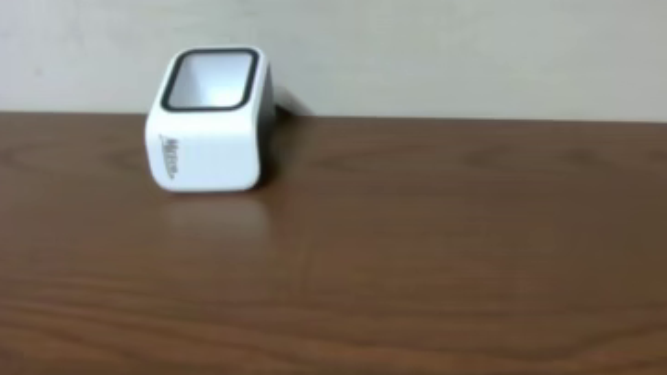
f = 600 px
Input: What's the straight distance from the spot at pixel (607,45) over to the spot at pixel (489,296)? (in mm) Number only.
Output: 317
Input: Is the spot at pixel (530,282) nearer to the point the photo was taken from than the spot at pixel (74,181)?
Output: yes
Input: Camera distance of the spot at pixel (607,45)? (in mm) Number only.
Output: 540
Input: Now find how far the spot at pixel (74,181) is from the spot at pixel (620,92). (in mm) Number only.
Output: 510
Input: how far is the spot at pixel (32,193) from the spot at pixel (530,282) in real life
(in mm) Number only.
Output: 412
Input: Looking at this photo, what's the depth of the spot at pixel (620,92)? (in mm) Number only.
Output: 558
